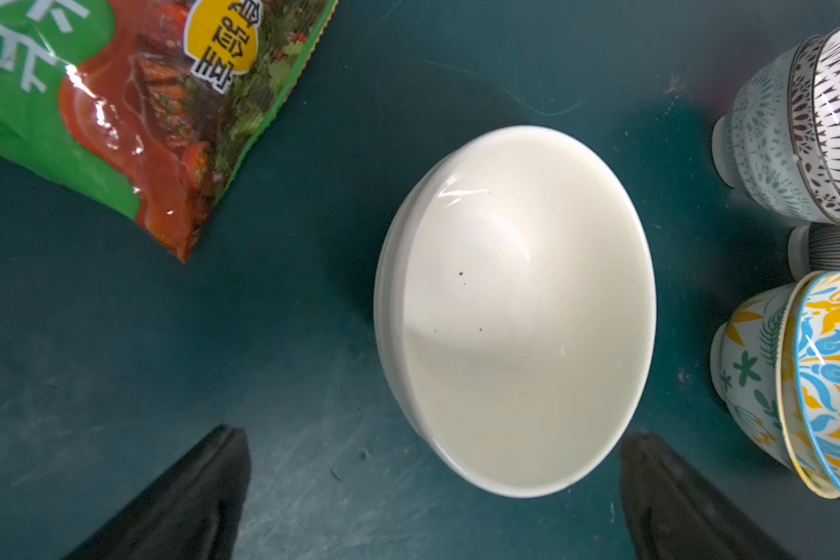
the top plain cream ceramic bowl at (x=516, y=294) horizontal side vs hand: Right.
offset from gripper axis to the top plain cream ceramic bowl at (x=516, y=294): 1.5 inches right; 1.1 inches down.
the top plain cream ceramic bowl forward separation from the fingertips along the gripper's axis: 3.8 inches.
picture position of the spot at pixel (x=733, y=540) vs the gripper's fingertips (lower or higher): Lower.
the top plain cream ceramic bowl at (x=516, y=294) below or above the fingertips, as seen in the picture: Above.
